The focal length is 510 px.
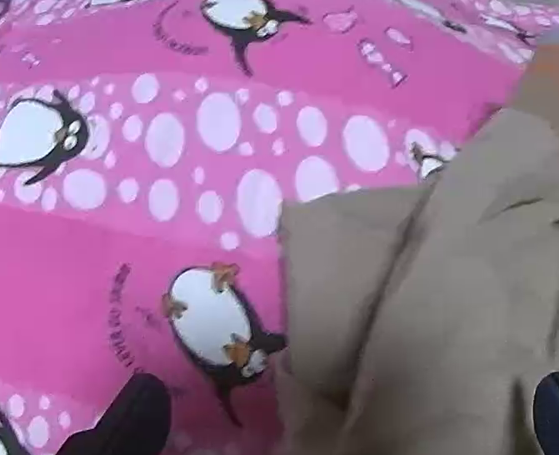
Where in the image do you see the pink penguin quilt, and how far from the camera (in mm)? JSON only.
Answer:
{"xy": [44, 194], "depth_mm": 195}

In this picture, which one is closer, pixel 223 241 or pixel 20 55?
pixel 223 241

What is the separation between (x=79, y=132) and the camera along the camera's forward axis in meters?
0.205

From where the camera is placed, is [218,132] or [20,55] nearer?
[218,132]

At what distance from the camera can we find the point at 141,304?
0.189m

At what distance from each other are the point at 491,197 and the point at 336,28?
0.115m

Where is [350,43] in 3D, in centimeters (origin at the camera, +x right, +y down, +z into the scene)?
(3.0, -8.1, 21.5)

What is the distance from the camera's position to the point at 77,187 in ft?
0.643

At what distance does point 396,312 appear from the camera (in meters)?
0.131

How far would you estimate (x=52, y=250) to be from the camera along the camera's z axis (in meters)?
0.191

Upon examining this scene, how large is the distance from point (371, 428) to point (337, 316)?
46 millimetres

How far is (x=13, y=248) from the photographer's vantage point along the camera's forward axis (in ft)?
0.625

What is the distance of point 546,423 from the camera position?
93 millimetres

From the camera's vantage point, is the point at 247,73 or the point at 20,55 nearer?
the point at 247,73

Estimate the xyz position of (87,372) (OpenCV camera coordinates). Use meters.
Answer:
(-0.073, 0.053, 0.177)

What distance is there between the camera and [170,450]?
0.554 feet

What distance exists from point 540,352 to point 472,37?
0.205m

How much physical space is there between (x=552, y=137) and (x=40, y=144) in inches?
7.88
